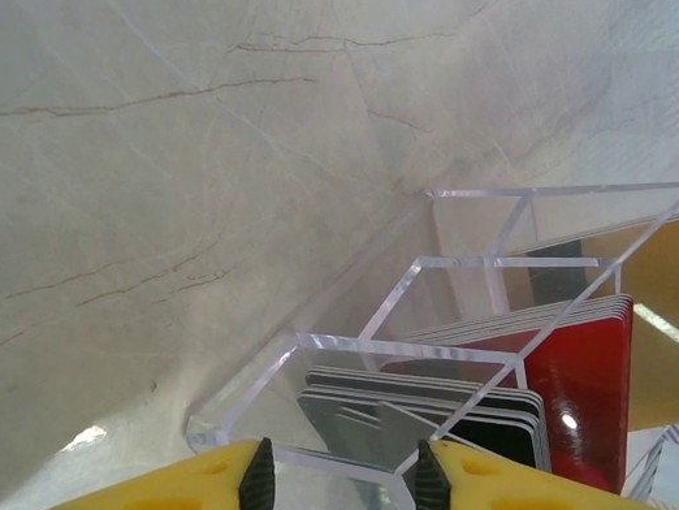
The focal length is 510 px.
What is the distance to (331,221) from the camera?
0.13 m

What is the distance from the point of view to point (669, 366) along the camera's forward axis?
14.6cm

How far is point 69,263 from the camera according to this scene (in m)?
0.09

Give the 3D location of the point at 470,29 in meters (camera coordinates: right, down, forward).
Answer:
(0.038, -0.066, 0.151)

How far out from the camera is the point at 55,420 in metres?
0.09

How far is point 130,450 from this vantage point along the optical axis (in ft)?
0.33

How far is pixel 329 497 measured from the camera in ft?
0.49

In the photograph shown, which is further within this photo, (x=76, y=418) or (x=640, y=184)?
(x=640, y=184)

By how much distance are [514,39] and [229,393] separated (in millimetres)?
142

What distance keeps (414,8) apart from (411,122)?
28 mm

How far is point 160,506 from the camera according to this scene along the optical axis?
67 millimetres

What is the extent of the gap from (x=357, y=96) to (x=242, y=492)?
92mm

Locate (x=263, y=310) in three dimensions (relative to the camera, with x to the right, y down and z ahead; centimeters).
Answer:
(-1.8, 1.3, 11.8)

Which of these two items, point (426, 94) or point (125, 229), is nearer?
point (125, 229)

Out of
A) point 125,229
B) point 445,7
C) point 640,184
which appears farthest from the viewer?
point 640,184

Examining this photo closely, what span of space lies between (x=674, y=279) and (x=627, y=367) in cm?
3.0

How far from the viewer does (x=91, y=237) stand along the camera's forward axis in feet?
0.29
